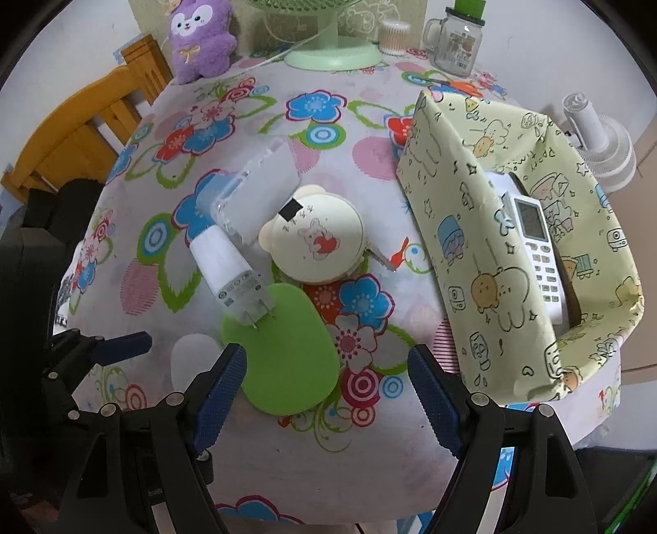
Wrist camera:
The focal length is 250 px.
The offset in depth of the spot at (208, 108) relative to the spot at (126, 190) is 4.1 cm.
The z-distance from the camera to the spot at (404, 265) is 19.1 cm.
The real-world distance between the spot at (155, 351) and the spot at (401, 144) is approximately 31.2 cm.
